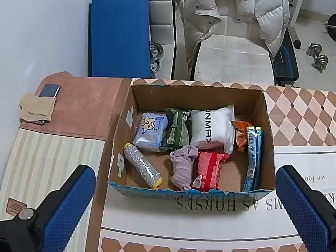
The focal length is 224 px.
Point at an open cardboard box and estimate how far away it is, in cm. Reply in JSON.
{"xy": [267, 124], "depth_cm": 48.6}
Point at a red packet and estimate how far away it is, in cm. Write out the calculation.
Pixel: (209, 169)
Edge pixels: (197, 166), (220, 174)
Apparent span = √((220 − 197)² + (174 − 166)²) = 24 px
Real span ≈ 5.6 cm
Depth = focal length × real span ÷ apparent span = 224 × 5.6 ÷ 24 = 52.3 cm
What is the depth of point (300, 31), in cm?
200.2
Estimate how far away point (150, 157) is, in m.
0.540
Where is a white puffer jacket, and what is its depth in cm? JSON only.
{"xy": [237, 0], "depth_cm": 107.9}
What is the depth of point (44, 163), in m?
0.524
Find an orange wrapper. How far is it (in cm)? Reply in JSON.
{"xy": [239, 133], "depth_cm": 53.0}
